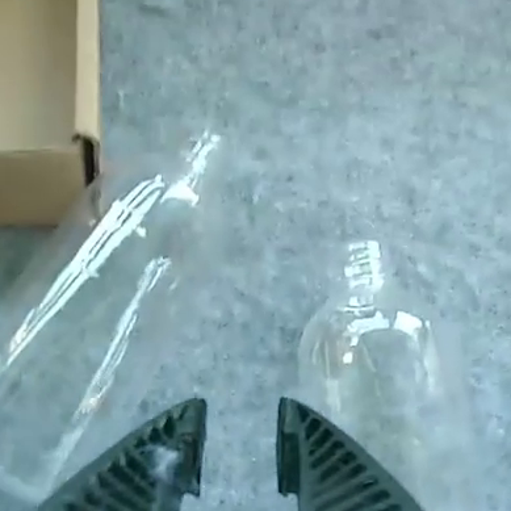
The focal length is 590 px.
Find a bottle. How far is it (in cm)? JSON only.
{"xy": [72, 343], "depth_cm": 16.9}
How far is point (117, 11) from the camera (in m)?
0.23
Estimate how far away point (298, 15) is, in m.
0.24
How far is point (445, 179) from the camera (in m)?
0.22
